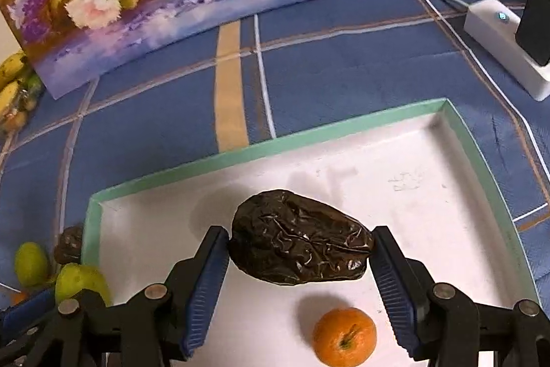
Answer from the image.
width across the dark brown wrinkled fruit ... 3.1 cm
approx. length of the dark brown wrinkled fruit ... 4.9 cm
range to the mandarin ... 13.3 cm
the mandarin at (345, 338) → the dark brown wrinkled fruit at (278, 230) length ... 8.2 cm
